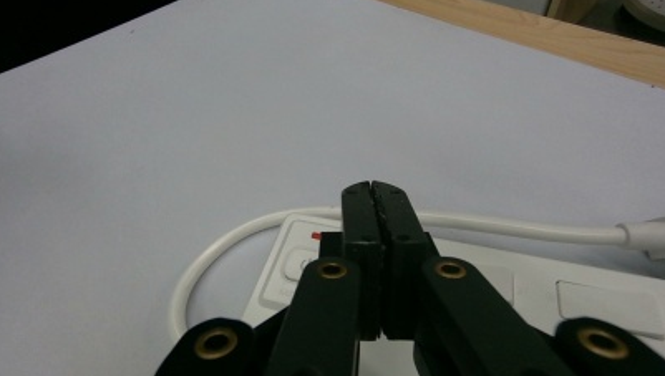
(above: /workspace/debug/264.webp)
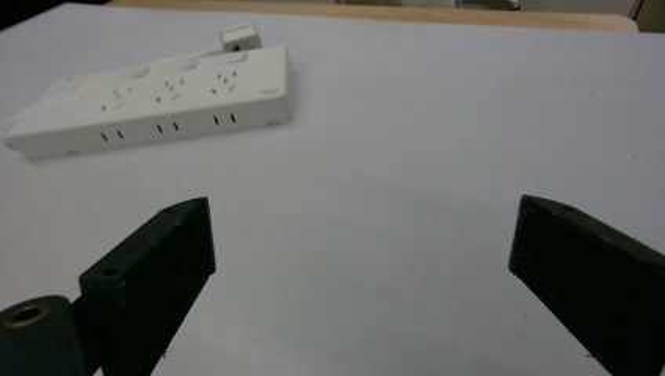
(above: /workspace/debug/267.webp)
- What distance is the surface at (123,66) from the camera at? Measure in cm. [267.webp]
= 37.3
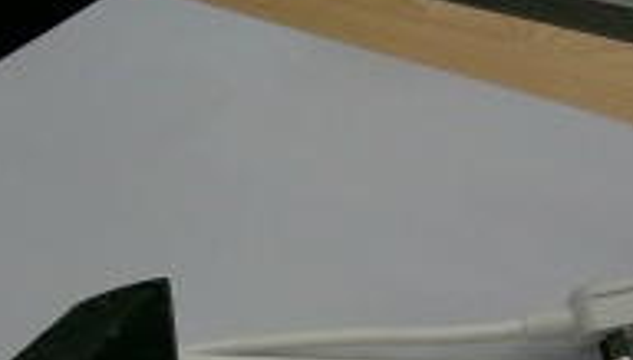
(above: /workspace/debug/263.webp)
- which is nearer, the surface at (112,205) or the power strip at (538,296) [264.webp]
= power strip at (538,296)
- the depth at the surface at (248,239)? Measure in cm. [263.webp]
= 33.6
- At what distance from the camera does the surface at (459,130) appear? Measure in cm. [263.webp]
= 36.2
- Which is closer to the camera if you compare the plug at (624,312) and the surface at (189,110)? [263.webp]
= plug at (624,312)
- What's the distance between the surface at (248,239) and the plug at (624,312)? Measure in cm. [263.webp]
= 17.5
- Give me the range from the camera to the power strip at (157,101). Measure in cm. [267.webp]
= 26.0
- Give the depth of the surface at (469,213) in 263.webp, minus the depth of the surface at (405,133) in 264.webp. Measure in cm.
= 10.0
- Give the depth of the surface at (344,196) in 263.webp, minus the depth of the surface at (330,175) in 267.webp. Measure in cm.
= 12.8
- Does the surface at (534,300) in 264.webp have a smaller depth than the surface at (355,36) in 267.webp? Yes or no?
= Yes.
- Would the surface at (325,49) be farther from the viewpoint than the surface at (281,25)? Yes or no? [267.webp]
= No.
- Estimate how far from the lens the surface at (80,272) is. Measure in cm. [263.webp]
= 34.6
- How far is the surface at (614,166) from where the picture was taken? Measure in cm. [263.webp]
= 31.7
